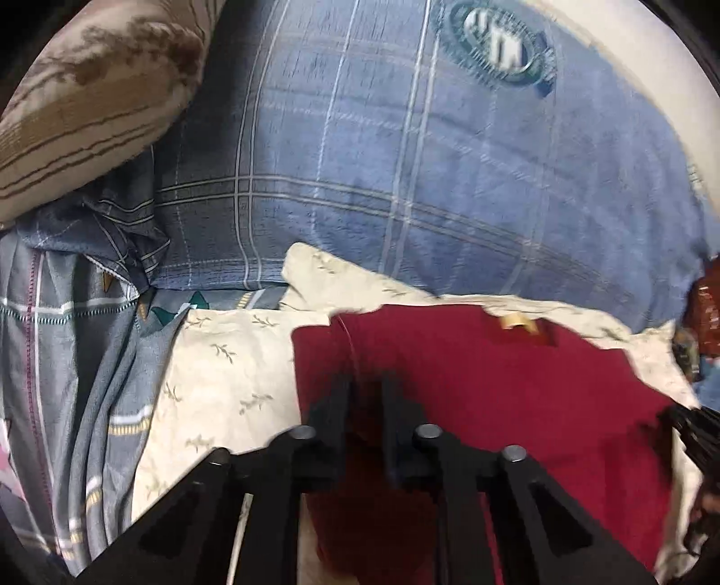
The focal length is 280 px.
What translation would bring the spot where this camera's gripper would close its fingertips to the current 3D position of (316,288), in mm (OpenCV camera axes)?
(-41, -50, 121)

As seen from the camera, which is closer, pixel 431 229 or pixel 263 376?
pixel 263 376

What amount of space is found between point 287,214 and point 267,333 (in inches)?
4.32

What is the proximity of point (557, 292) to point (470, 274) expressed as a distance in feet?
0.454

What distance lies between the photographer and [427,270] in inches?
10.95

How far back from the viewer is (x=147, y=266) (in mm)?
245

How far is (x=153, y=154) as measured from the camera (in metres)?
0.195

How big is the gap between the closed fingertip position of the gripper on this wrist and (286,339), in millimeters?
113

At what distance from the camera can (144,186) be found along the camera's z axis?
0.663 ft

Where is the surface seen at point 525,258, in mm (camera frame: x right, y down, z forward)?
(185, -54, 273)

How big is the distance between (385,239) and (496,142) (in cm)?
15.9

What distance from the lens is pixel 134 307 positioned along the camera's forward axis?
0.742 ft

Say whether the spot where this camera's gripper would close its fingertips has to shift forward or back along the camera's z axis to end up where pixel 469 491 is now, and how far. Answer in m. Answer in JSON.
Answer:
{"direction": "back", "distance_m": 0.076}

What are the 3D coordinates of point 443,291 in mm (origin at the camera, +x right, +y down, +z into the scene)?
(88, -15, 294)

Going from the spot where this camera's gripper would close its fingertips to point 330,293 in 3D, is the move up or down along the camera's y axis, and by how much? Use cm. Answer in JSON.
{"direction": "up", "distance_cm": 4.6}

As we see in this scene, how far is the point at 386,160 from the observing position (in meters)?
0.231

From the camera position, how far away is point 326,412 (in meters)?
0.090

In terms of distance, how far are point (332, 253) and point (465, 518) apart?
0.244 m

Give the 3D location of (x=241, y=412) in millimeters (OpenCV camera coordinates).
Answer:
(-84, 75, 172)

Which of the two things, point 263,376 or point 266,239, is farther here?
point 266,239

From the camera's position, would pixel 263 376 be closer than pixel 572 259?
Yes

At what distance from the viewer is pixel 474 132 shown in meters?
0.222

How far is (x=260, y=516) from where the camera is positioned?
4.7 cm

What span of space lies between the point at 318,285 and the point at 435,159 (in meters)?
0.164

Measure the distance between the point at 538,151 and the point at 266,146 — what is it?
286 mm
